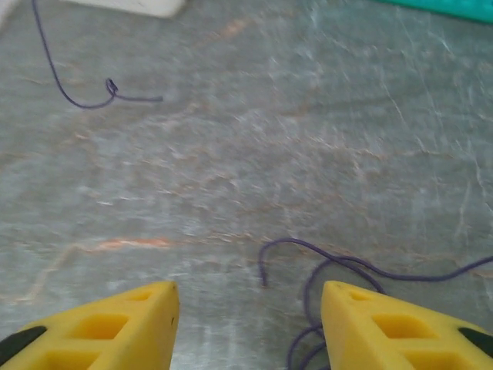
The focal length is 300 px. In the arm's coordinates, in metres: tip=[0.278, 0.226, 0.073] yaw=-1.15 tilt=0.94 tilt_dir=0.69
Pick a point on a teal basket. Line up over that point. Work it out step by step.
Teal basket: at (476, 15)
Where the gripper would land: (292, 304)
Gap right in the picture ~ 0.111 m
Gap up in the picture ~ 0.141 m
Picture right, in the arm's axes = (cos(yaw), sin(yaw)) = (cos(-1.15), sin(-1.15)) = (0.408, -0.913)
Picture up, in the arm's axes = (-sin(yaw), cos(yaw)) = (0.913, 0.408)
Move = gap right * picture right + gap up * picture up = 0.111 * (0.408, -0.913) + 0.141 * (0.913, 0.408) = (0.174, -0.044) m
Target = tip + move = (0.278, 0.226) + (0.174, -0.044) = (0.452, 0.182) m
Distance to move = sqrt(0.174**2 + (-0.044)**2) = 0.179 m
Lined up already (within 0.02 m)? 0.179 >= 0.02, so no
